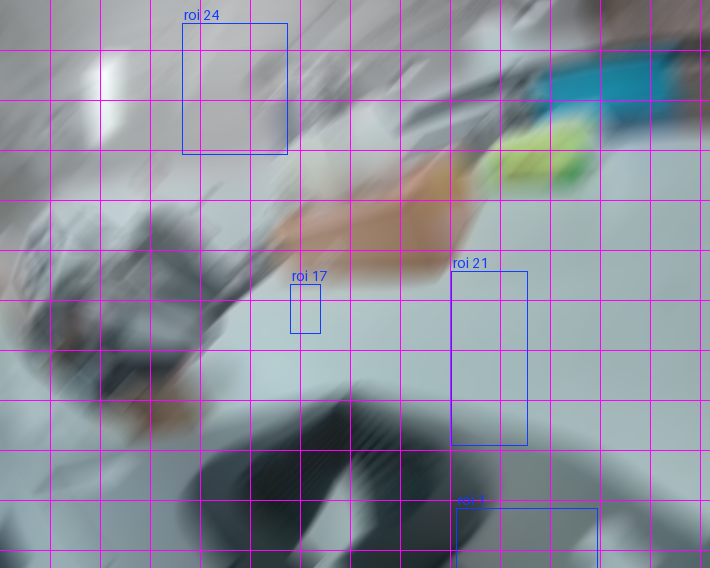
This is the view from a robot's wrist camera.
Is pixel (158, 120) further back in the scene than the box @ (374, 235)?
Yes.

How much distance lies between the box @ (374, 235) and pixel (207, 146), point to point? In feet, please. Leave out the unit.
13

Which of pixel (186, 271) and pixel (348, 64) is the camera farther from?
pixel (348, 64)

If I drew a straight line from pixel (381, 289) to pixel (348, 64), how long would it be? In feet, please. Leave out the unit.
18

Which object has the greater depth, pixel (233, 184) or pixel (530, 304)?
pixel (233, 184)

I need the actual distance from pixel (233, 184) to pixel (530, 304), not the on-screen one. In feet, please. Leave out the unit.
13

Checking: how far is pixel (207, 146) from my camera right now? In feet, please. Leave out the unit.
10

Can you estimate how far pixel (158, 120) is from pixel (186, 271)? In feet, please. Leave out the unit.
10

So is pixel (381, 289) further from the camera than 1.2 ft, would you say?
No.

